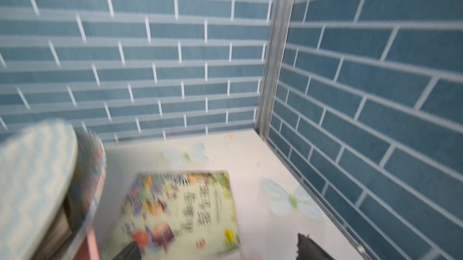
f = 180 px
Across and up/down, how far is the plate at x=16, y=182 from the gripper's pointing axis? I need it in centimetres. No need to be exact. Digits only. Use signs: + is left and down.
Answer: [+22, +3]
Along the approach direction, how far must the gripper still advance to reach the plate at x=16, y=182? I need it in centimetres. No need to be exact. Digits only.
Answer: 9
